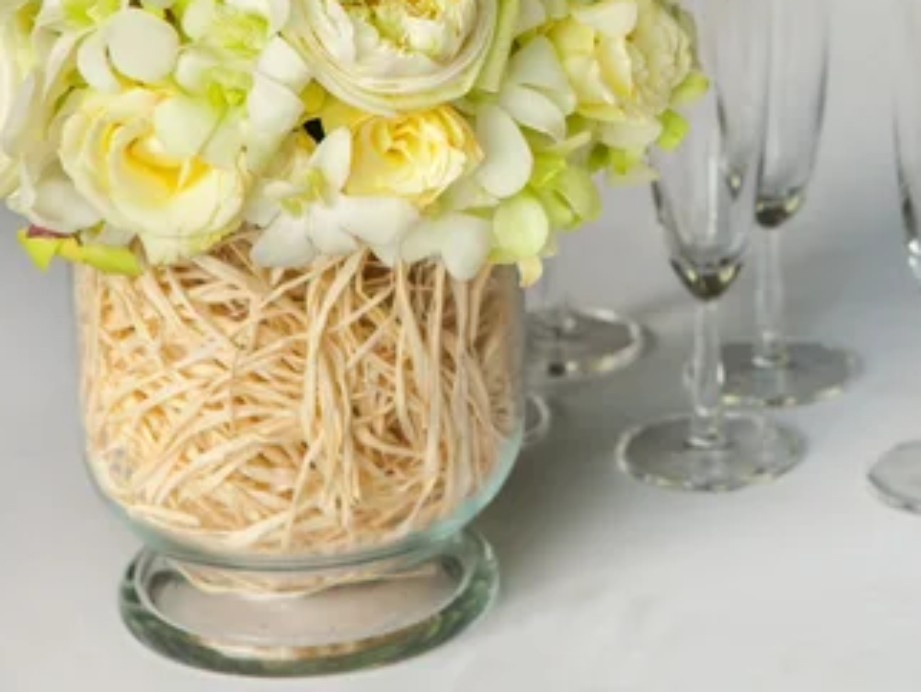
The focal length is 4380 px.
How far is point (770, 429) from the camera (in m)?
1.623
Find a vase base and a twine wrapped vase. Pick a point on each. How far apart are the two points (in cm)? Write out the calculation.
Vase base: at (308, 615), depth ≈ 147.1 cm
Twine wrapped vase: at (299, 449), depth ≈ 143.5 cm
Offset in the image plane ≈ 5.9 cm
Depth offset = 147.1 - 143.5 = 3.6 cm
Total distance = √(offset in the image plane² + depth offset²) = √(5.9² + 3.6²) = 6.9 cm
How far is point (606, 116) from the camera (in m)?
1.403
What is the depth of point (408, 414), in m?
1.444
